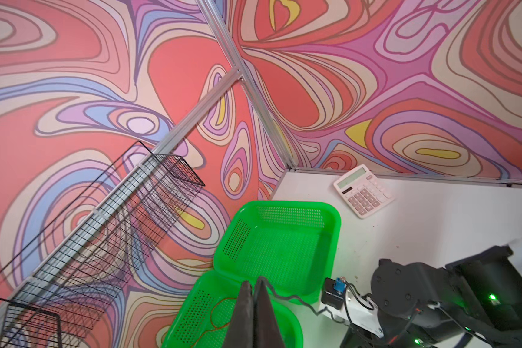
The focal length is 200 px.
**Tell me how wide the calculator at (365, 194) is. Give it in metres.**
0.120 m

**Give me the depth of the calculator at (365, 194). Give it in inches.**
24.8 in

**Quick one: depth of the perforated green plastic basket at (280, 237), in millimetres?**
704 mm

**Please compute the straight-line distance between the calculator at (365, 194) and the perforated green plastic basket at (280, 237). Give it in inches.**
11.8 in

